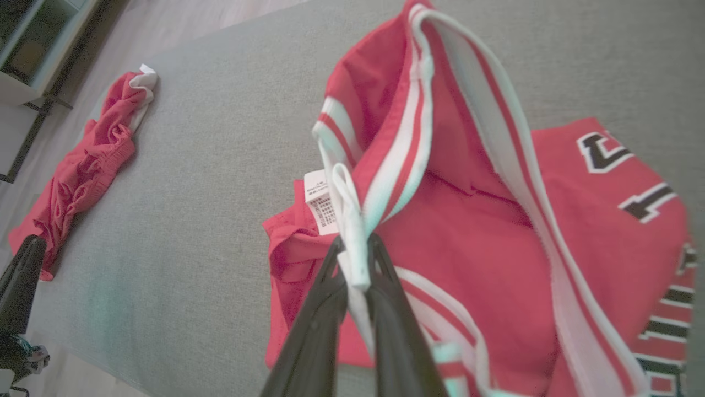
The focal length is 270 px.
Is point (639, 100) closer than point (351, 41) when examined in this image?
Yes

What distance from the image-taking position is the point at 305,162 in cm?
23.7

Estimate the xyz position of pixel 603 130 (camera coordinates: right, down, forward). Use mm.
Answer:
(155, -56, 162)

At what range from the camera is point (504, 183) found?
0.519 ft

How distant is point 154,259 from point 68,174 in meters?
0.181

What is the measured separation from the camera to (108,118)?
33.7 centimetres

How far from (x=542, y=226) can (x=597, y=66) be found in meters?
0.126

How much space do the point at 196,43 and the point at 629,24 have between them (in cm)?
49.7

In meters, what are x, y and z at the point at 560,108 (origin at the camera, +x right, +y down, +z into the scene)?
(0.139, -0.076, 0.178)

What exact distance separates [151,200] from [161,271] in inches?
3.45

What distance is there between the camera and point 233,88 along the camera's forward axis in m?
0.310

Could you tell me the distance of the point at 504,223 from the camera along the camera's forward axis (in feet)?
0.534

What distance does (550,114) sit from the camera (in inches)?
7.03

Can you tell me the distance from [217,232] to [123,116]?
24.9 centimetres

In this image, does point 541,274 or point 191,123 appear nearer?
point 541,274

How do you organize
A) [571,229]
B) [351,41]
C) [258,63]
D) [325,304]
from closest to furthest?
[325,304] < [571,229] < [351,41] < [258,63]

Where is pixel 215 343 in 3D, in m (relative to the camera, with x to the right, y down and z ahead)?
(-0.122, 0.108, 0.238)

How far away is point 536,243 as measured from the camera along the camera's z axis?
0.158m

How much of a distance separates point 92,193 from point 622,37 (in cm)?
56.4

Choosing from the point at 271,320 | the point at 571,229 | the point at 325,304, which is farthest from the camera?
the point at 271,320

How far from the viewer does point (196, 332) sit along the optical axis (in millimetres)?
248

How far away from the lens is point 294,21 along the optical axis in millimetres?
316
